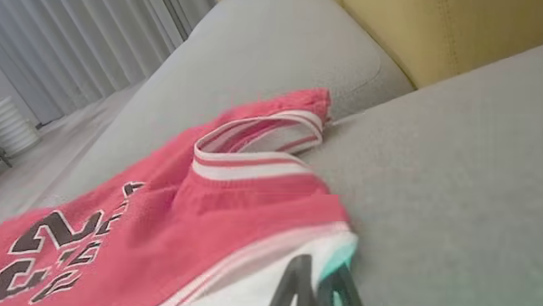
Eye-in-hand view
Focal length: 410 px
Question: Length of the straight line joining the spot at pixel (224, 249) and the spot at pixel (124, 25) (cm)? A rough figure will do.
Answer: About 389 centimetres.

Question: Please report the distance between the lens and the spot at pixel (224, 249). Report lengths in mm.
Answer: About 194 millimetres.

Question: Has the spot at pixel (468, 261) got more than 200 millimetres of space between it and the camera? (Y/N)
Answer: N.

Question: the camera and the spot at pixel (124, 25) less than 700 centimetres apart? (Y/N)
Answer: Y.

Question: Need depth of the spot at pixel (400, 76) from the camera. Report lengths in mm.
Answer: About 568 millimetres.

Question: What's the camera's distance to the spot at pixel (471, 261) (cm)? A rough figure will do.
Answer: About 15 centimetres.

